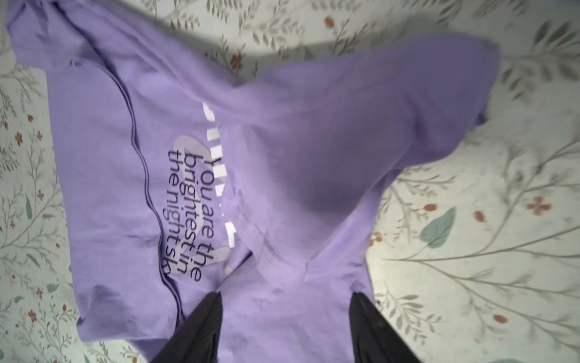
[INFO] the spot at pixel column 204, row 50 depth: 0.209 metres
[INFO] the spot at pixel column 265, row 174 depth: 0.162 metres
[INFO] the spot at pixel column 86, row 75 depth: 0.254 metres
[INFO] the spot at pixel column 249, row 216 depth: 0.177 metres
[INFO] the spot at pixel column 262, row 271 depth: 0.157 metres
